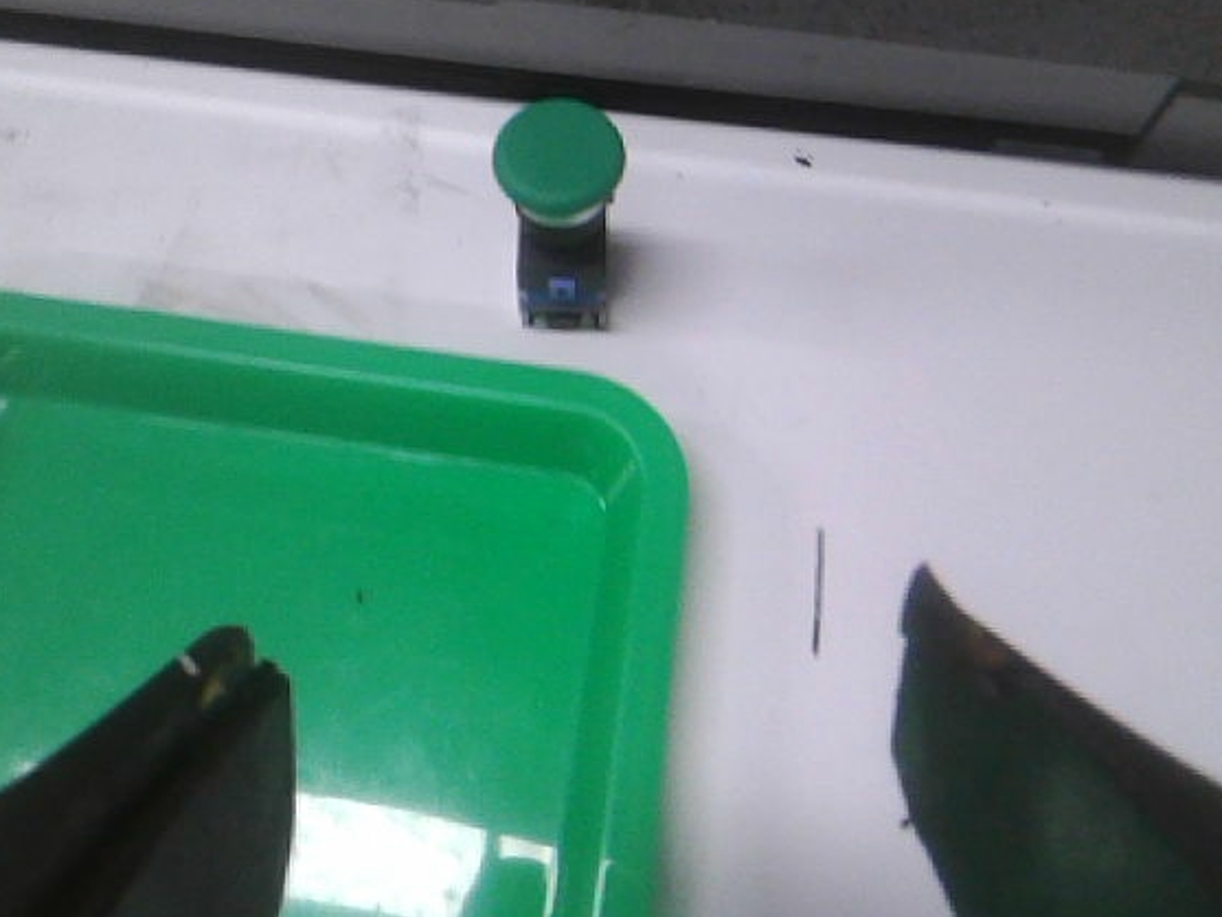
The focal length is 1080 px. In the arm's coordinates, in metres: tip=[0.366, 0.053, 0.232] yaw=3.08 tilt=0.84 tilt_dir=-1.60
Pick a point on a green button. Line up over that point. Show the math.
Green button: pixel (558, 154)
Spot straight below the gripper: (614, 856)
Gap right in the picture: about -0.009 m
Gap up in the picture: about 0.178 m
Picture right, in the arm's axes = (cos(yaw), sin(yaw)) = (cos(3.08), sin(3.08)) = (-0.998, 0.062)
Picture up, in the arm's axes = (-sin(yaw), cos(yaw)) = (-0.062, -0.998)
Move = gap right * picture right + gap up * picture up = -0.009 * (-0.998, 0.062) + 0.178 * (-0.062, -0.998) = (-0.002, -0.178) m
New position = tip + move = (0.366, 0.053) + (-0.002, -0.178) = (0.364, -0.125) m
Length of the move = sqrt((-0.002)^2 + (-0.178)^2) = 0.178 m
Already lined up (within 0.02 m)? 0.178 >= 0.02, so no
